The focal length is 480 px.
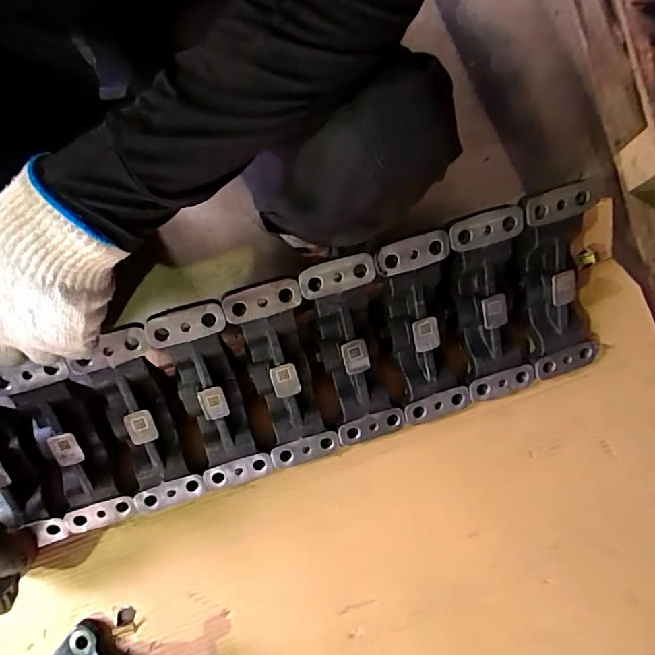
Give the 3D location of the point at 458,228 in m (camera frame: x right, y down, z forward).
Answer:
(0.138, -0.108, 0.531)

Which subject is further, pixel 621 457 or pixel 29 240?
pixel 621 457

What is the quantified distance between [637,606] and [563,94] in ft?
2.700

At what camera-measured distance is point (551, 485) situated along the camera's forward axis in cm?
62.5

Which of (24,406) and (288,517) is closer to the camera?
(24,406)

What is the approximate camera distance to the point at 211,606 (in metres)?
0.556

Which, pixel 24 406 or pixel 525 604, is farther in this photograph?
pixel 525 604

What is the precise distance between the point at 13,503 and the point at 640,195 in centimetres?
109.4

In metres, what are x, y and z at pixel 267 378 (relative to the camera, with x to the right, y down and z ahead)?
(-0.072, 0.058, 0.548)

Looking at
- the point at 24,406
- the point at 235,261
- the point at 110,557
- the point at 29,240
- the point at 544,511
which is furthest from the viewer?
the point at 235,261

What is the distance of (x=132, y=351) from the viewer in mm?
483

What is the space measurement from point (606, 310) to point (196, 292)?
23.06 inches

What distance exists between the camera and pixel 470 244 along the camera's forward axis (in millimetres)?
545

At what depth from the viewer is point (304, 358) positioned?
1.794 ft

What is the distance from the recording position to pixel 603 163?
2.988ft

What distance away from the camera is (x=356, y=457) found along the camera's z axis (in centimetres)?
63.9

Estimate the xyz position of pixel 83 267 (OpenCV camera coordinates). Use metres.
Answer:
(-0.145, -0.036, 0.270)

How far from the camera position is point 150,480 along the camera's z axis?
1.768 ft

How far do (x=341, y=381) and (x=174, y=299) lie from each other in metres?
0.318

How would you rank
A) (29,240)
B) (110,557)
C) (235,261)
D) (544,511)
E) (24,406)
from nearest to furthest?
(29,240) < (24,406) < (110,557) < (544,511) < (235,261)

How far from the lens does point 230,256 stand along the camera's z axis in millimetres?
762

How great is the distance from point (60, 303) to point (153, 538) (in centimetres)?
40.5

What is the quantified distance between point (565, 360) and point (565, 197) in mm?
205
